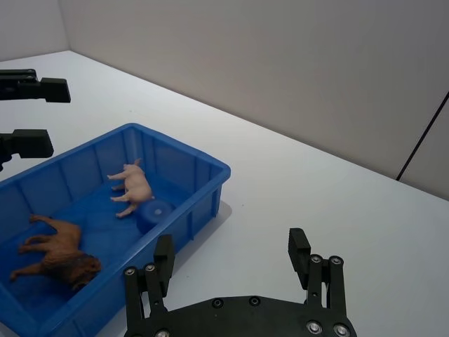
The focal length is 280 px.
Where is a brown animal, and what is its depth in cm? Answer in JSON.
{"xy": [64, 262], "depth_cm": 26.2}
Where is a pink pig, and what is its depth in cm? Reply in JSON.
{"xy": [137, 189], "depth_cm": 35.0}
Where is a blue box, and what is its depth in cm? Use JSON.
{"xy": [67, 187], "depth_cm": 34.3}
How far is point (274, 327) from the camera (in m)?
0.10
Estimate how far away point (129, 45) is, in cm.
70.0
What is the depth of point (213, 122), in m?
0.56
